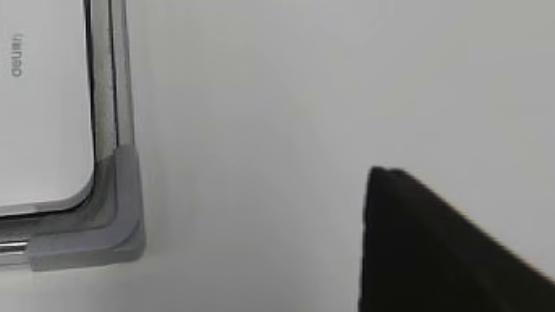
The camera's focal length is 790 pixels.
How far in front of the tool tip does the eraser at (20, 83) sit along the approach axis, ignoring sideways offset? No need to be exact. -> 21 centimeters
side-to-side offset of the eraser at (20, 83) from fingertips
No need to be exact. -> left 5 centimeters
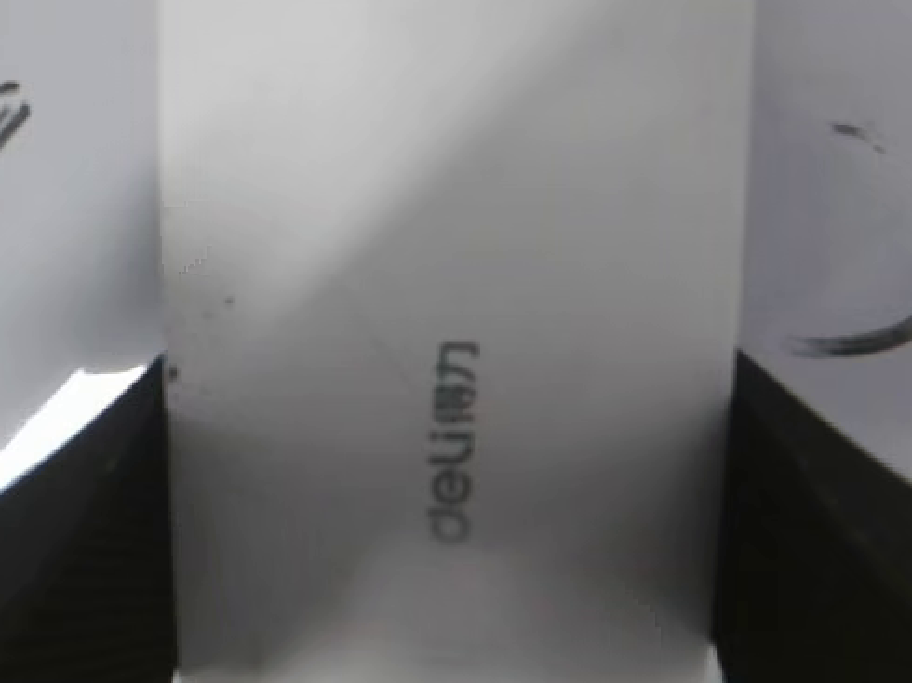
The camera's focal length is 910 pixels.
How far in front of the tool tip does the small curved black trace sit along the approach axis, ignoring sideways offset? No need to be exact. -> 2 centimeters
side-to-side offset of the small curved black trace from fingertips
No need to be exact. -> right 7 centimeters
